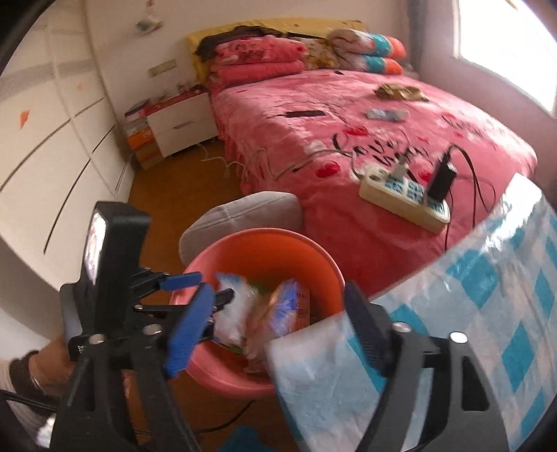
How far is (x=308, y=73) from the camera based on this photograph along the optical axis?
1.277m

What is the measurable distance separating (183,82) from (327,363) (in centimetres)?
212.5

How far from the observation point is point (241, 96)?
969 millimetres

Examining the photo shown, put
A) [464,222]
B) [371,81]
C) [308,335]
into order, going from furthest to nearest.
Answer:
[371,81] > [464,222] > [308,335]

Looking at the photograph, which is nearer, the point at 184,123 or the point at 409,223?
the point at 409,223

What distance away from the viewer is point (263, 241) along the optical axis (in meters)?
0.302

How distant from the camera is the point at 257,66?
113.7 centimetres

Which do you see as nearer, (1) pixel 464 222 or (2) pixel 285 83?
(1) pixel 464 222

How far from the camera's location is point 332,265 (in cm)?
25.3

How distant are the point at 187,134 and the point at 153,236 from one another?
90.4 cm

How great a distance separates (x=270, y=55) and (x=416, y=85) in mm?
1115

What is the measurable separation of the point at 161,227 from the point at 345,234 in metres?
1.039

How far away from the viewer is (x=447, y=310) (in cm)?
12.3

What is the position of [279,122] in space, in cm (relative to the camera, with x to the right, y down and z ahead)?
(-0.3, -34.4, 62.6)

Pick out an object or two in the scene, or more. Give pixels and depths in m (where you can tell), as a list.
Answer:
- orange-pink plastic basin [264,243]: 0.303 m
- white nightstand [181,121]: 1.365 m
- white wrapper [233,306]
- power strip [403,198]: 0.299 m
- yellow snack bag [288,309]: 0.307 m

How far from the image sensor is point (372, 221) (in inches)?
12.49

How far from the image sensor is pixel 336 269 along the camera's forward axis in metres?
0.248

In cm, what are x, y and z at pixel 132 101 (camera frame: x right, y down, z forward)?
(-131.7, -114.7, 131.5)
